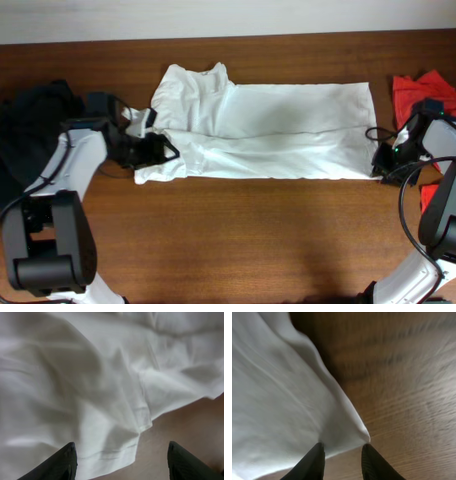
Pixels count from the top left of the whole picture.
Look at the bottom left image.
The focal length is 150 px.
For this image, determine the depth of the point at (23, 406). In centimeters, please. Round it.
About 13 cm from the camera.
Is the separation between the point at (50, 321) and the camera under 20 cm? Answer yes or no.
Yes
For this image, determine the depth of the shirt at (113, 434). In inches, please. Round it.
It's 7 in away.
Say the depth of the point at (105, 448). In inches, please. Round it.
It's roughly 7 in from the lens.
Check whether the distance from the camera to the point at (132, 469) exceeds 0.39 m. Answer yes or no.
No
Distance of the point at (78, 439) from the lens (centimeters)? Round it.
It's roughly 16 cm from the lens.
